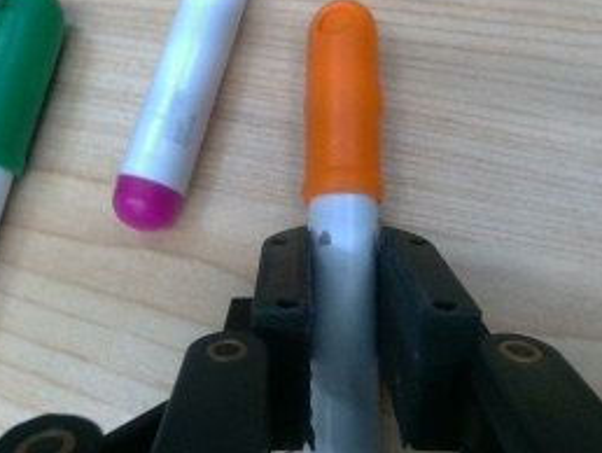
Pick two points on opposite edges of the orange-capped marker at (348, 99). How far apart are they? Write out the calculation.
Real size ≈ 1.4 cm
Endpoints: (306, 99), (381, 99)
Apparent size = 381 − 306 = 75 px
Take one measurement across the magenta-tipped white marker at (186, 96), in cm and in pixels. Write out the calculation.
Real size ≈ 1.4 cm
Endpoints: (151, 85), (211, 104)
Apparent size = √((211 − 151)² + (104 − 85)²) = 63 px
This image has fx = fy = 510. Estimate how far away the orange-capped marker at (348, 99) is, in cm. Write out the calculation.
Depth = focal length × real size / apparent size = 510 × 1.4 / 75 = 9.5 cm
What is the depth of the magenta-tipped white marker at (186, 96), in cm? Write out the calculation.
Depth = focal length × real size / apparent size = 510 × 1.4 / 63 = 11.3 cm
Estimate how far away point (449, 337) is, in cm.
7.2
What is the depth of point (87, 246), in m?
0.12
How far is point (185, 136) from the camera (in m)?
0.11
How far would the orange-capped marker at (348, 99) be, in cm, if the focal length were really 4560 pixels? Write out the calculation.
Depth = focal length × real size / apparent size = 4560 × 1.4 / 75 = 85.1 cm
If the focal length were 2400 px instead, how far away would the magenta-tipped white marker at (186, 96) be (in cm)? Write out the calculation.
Depth = focal length × real size / apparent size = 2400 × 1.4 / 63 = 53.3 cm
